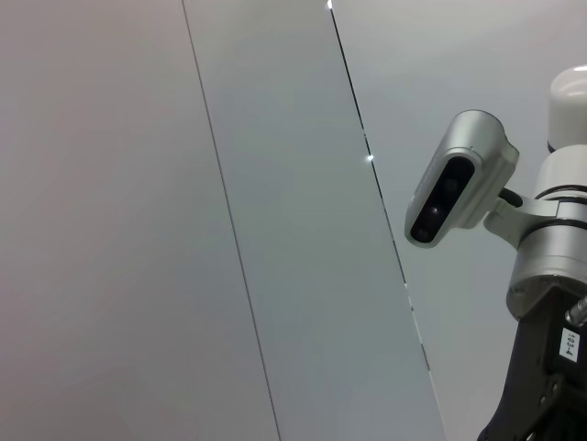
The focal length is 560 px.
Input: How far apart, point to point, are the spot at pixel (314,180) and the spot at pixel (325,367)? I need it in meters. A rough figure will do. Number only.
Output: 0.26
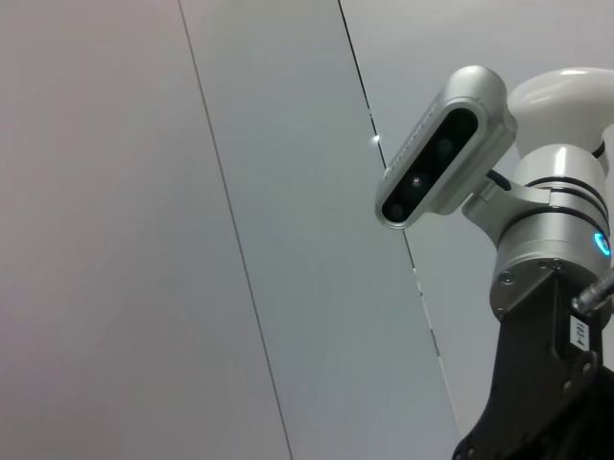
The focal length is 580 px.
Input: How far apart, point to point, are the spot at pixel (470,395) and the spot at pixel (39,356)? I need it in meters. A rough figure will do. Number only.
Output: 0.64
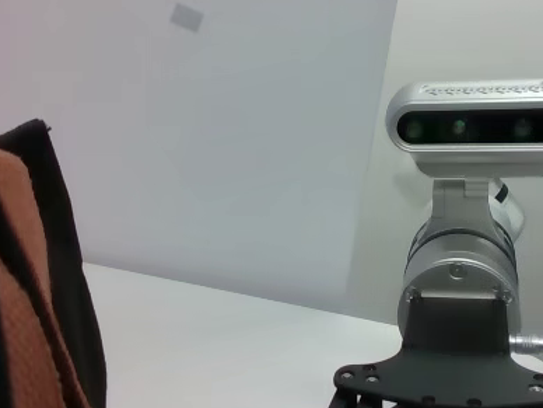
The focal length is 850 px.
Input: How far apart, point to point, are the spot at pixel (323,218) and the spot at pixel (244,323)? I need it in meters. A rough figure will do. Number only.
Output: 0.15
